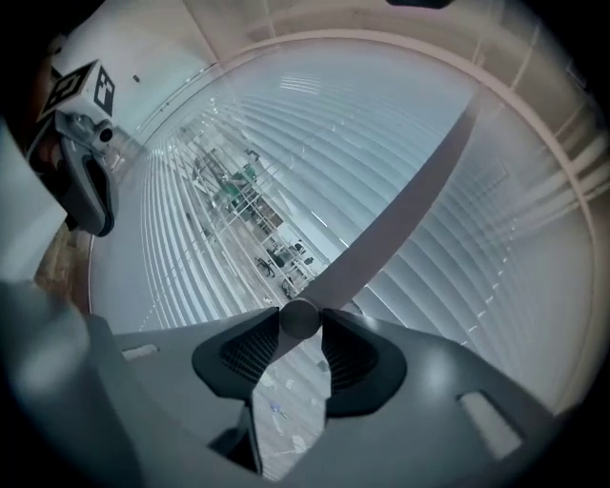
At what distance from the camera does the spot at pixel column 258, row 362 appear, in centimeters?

8 centimeters.

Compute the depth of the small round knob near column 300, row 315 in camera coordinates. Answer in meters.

0.11 meters.

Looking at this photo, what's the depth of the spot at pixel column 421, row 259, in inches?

5 inches.

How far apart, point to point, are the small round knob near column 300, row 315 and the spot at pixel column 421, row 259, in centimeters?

14 centimeters.

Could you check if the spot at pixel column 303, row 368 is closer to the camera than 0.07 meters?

No.

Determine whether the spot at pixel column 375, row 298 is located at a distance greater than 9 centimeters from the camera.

Yes.

